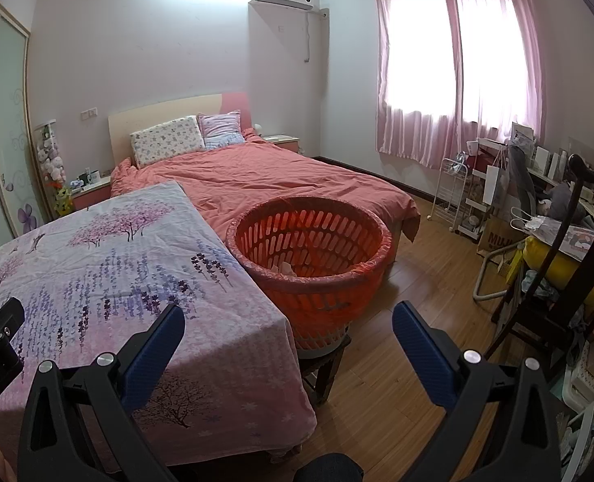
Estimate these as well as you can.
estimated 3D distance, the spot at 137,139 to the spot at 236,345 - 2.23 meters
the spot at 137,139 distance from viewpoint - 1.73 meters
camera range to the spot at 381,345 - 0.97 meters
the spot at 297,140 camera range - 2.65 meters
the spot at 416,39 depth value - 1.61 meters
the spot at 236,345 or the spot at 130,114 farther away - the spot at 130,114
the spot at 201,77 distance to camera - 1.99 meters
